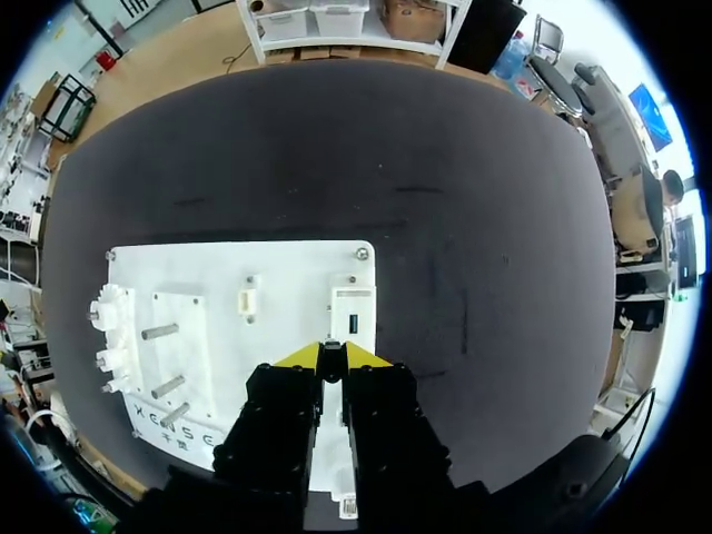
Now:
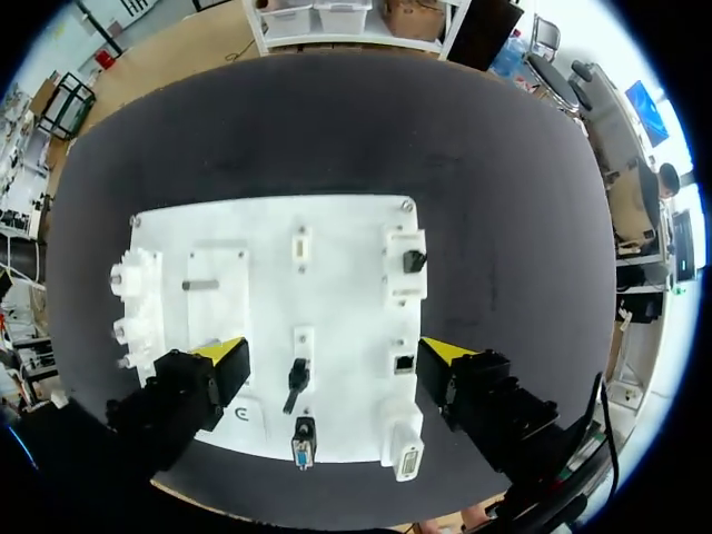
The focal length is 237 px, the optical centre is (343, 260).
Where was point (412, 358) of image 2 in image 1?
hidden
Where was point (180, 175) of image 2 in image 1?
[148, 211]
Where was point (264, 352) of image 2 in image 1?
[221, 391]
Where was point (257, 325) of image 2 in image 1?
[214, 367]
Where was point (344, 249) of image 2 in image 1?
[292, 301]
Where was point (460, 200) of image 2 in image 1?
[429, 240]
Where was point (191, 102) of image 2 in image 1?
[162, 132]
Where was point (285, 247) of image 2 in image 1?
[236, 295]
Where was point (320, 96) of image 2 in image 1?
[281, 123]
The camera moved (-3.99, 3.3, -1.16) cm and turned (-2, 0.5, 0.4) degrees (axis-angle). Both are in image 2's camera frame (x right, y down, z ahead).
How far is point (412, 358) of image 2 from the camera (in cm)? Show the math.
In image 1: hidden, so can't triangulate
Depth by eye ≈ 16.1 cm
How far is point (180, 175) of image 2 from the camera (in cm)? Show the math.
In image 1: (148, 211)
Lens distortion: too large to triangulate
Depth by eye ≈ 19.5 cm
